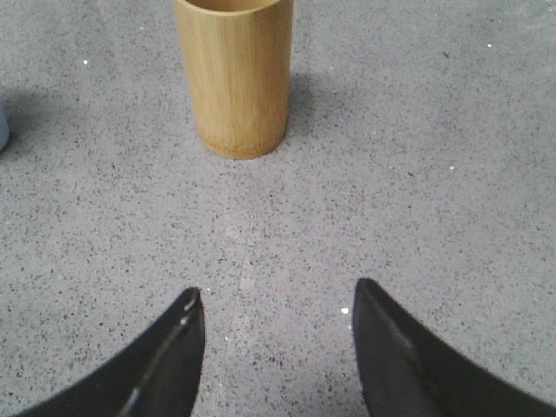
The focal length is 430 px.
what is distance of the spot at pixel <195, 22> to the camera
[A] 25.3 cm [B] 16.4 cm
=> A
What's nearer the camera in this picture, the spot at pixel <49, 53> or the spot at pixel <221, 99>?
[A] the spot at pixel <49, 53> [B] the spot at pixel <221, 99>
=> B
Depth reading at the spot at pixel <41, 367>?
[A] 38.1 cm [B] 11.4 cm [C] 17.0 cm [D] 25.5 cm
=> D
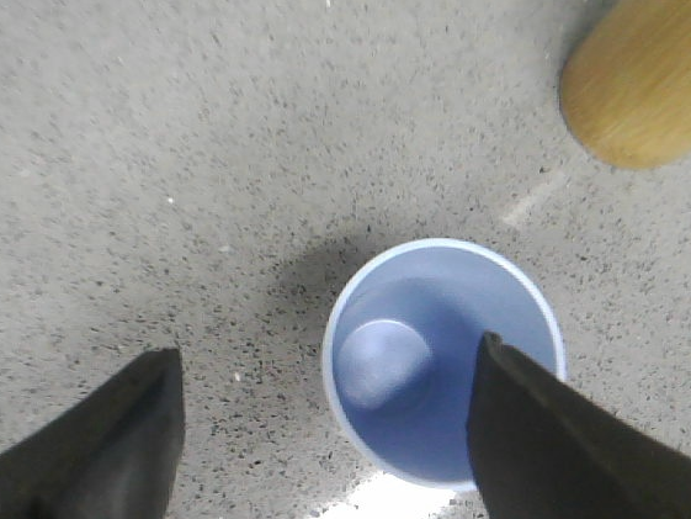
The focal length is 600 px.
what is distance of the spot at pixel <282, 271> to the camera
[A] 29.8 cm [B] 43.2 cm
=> A
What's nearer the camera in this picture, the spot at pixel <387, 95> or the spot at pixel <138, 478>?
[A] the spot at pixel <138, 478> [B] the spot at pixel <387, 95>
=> A
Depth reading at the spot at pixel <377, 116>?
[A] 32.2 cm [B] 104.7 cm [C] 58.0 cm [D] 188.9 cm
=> A
